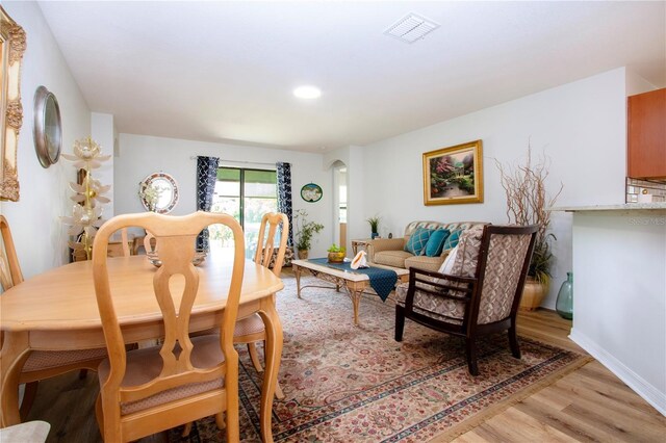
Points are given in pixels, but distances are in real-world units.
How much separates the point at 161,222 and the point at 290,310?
2.70 meters

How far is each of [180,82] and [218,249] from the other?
10.7 ft

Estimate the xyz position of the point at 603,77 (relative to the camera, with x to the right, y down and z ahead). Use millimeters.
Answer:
(2628, -1403, 3104)

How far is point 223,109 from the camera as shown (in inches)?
160

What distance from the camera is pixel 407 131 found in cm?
523

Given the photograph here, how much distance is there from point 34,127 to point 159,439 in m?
2.01

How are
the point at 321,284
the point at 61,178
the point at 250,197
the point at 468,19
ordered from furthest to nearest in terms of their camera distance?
1. the point at 250,197
2. the point at 321,284
3. the point at 61,178
4. the point at 468,19

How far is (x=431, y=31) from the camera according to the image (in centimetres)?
237

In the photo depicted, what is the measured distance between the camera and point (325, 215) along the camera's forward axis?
271 inches

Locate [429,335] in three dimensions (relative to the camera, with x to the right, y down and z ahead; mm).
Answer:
(810, 959, 2684)

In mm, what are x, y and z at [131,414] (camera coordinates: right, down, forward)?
(-623, 597, 986)

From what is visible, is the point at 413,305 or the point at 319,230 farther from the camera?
the point at 319,230

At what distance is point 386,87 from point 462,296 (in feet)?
7.67

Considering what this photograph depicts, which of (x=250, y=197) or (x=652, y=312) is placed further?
(x=250, y=197)

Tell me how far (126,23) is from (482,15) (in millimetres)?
2488

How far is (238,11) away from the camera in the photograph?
2.12m

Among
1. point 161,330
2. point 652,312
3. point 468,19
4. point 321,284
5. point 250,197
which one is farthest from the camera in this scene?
point 250,197

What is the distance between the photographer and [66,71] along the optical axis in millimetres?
2832

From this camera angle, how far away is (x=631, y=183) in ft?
9.78

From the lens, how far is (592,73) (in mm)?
3109

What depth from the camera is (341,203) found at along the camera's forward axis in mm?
7559

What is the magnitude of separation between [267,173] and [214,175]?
1.06m
